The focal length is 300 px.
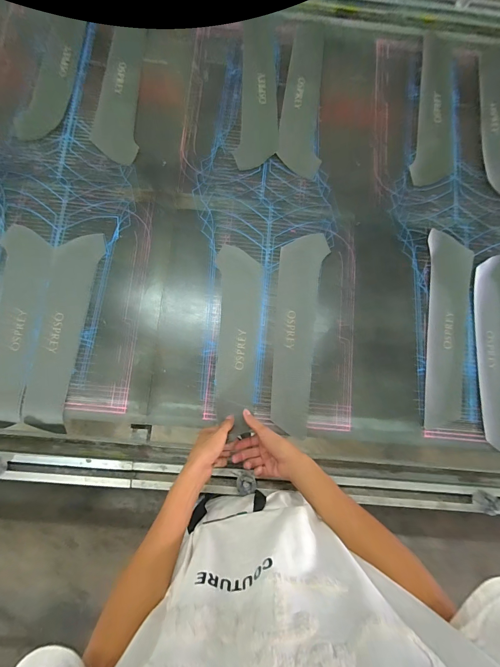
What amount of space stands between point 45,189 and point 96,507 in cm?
119.0

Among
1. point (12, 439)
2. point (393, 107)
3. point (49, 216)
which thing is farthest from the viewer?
point (393, 107)

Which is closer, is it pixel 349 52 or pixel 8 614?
pixel 349 52

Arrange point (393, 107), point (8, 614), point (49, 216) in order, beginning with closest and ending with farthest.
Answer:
point (49, 216) → point (393, 107) → point (8, 614)

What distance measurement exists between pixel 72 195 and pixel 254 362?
0.590 metres

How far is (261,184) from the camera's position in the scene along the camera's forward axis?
0.732 m

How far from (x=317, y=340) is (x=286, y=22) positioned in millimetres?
873

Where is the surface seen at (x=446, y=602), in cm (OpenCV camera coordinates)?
(23.2, 31.7, 35.0)

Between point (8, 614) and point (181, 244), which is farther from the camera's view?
point (8, 614)

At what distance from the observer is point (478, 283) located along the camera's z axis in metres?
0.700

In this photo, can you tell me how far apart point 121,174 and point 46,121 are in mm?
248

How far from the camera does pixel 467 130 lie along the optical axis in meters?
0.773

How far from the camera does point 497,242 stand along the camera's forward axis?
2.362ft

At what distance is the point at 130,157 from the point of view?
28.57 inches

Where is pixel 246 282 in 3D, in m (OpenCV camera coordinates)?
(-0.007, -0.117, 0.686)

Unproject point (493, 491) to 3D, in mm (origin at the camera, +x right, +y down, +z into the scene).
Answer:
(513, 332, 624)

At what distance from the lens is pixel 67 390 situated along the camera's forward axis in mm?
627

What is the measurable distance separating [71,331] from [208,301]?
0.307m

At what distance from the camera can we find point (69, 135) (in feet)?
2.421

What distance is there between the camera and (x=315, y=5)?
0.840 metres

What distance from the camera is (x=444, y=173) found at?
0.749m

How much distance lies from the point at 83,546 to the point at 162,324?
1125mm
